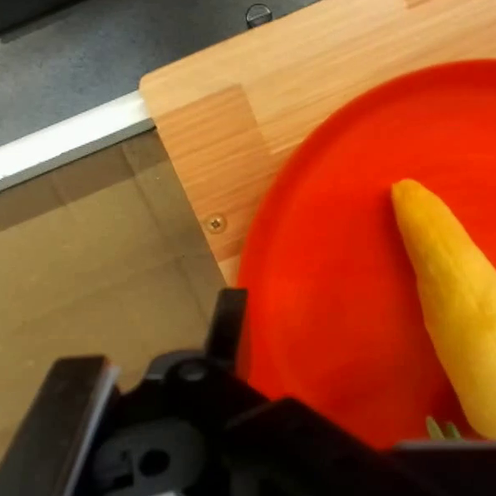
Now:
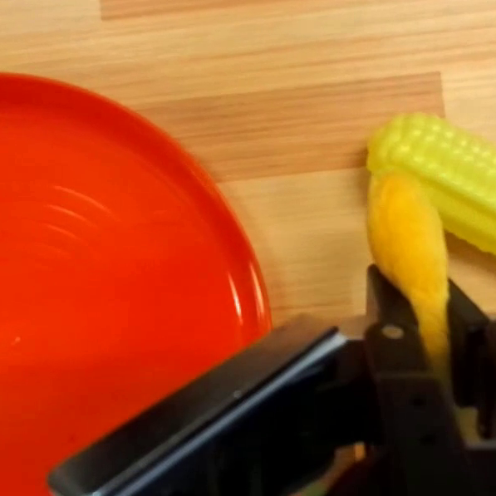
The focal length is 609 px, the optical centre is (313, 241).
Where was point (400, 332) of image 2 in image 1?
on the gripper
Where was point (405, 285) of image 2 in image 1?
moved
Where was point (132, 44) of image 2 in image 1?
[439, 23]
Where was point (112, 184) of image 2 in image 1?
[471, 155]
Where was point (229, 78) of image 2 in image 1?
out of view
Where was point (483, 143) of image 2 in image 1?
out of view
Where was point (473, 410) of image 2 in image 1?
on the gripper
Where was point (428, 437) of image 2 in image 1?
on the gripper
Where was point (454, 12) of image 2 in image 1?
out of view
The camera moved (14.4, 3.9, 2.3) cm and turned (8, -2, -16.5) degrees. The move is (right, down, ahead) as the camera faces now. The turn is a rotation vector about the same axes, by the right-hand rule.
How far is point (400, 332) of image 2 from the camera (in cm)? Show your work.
In image 1: it moves with the camera, so can't triangulate
Depth by eye ~ 12.6 cm
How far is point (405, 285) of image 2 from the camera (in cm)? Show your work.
In image 1: it moved, so can't triangulate
Depth by eye ~ 14.7 cm
